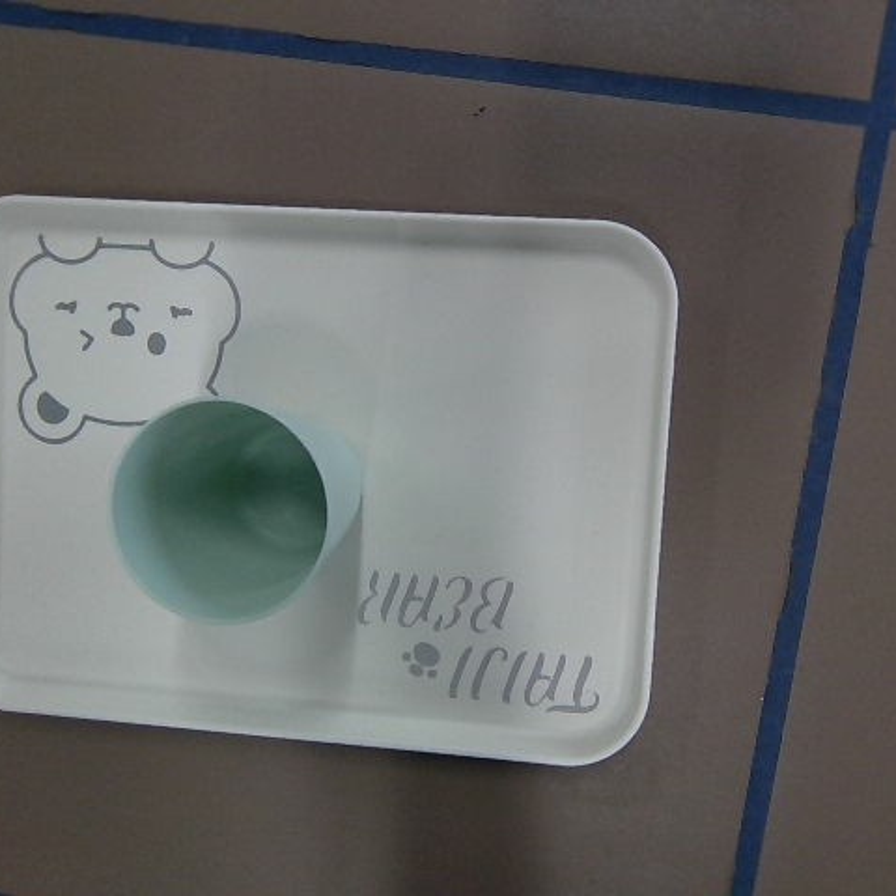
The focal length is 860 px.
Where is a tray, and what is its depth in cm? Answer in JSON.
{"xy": [514, 374], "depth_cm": 35.8}
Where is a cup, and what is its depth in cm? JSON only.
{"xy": [232, 506], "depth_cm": 36.3}
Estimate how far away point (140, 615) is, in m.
0.38
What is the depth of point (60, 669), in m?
0.38
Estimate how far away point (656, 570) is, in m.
0.35
